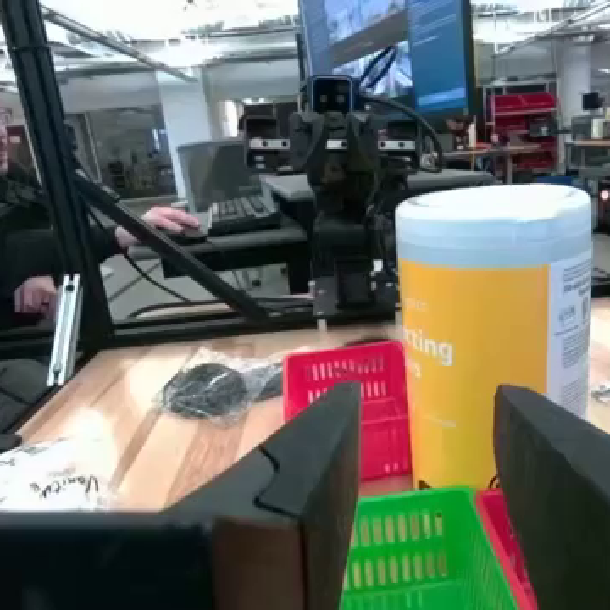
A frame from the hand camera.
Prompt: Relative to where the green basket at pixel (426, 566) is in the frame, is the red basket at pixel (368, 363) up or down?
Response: Up

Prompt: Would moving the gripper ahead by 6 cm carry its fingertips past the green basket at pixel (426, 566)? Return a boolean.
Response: False

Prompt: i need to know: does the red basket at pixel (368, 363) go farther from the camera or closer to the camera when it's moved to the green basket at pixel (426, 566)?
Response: Closer

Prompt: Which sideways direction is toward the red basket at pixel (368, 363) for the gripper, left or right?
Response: Left

